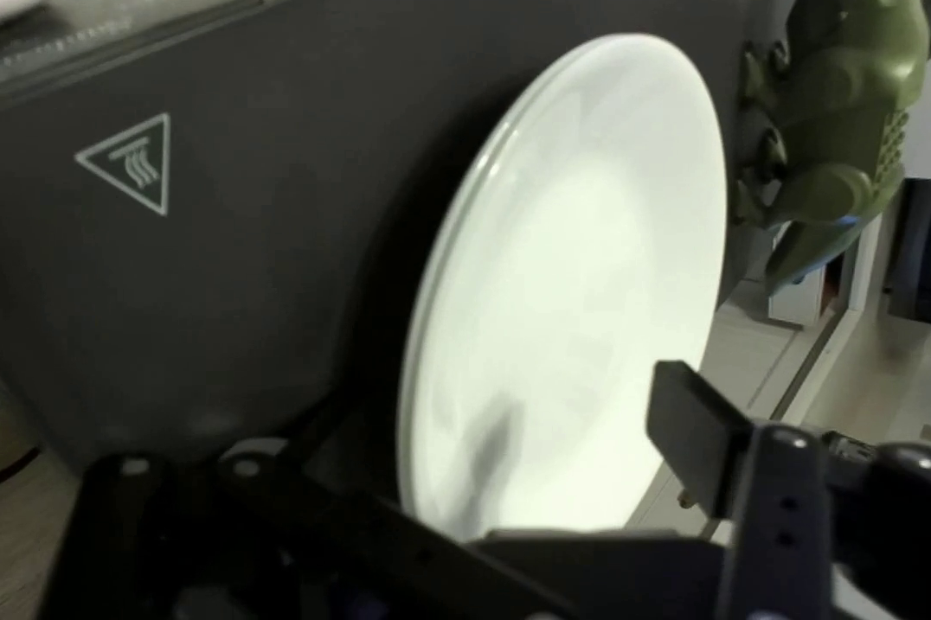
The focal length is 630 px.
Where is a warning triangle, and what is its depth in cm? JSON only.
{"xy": [126, 158], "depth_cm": 10.1}
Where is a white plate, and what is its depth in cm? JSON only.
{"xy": [568, 297], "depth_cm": 19.9}
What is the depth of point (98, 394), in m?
0.11
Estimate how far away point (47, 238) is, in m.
0.10
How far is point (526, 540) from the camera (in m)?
0.10
